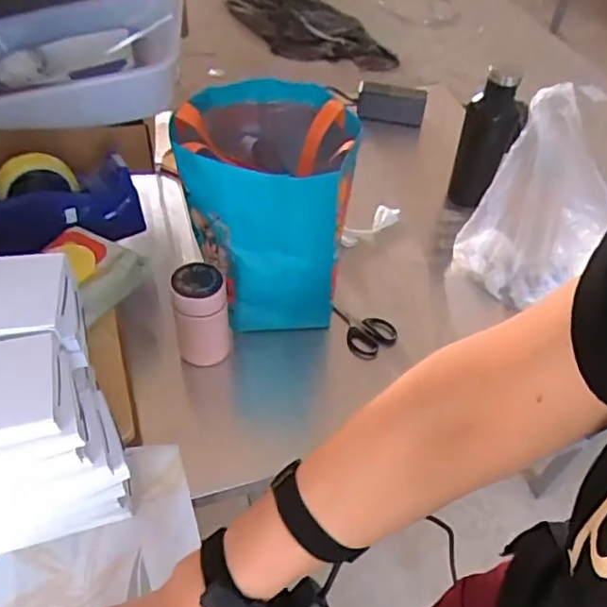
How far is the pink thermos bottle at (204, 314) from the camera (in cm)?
73.4
